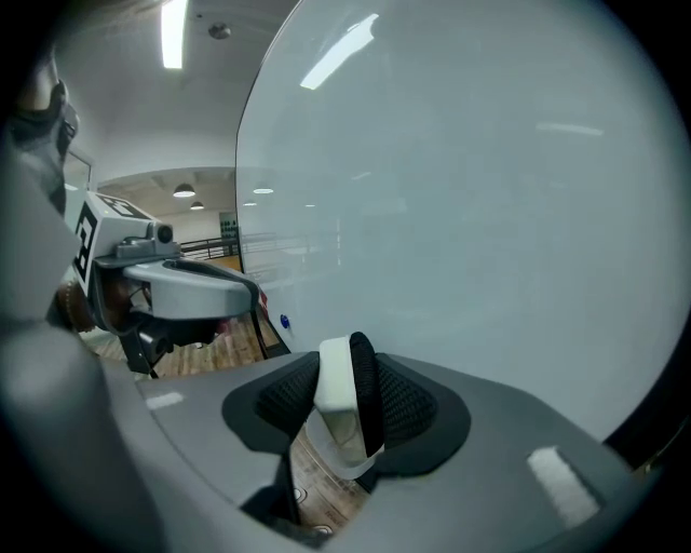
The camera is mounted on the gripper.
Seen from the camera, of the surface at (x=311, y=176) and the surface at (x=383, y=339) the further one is the surface at (x=311, y=176).
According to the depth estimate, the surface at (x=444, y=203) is 62 millimeters from the camera.
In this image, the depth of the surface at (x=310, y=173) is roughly 140 millimeters.
